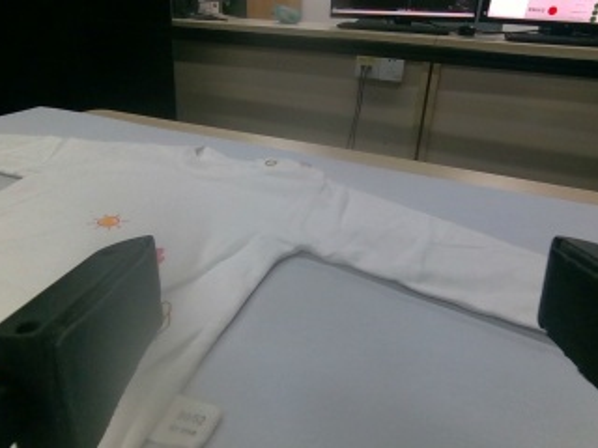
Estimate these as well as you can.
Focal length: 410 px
The camera's distance to pixel (555, 195) comes out to 0.438 m.
Measured from the camera, pixel (475, 163) sits behind pixel (142, 23) by 0.241 m.
Looking at pixel (456, 247) and pixel (367, 127), the one further back is pixel (367, 127).
The z-distance from the camera to pixel (230, 275) is 0.260 m.
The distance between the lens and pixel (236, 226) is 0.315 m.
distance from pixel (236, 226) to pixel (367, 127) is roughly 1.295 m
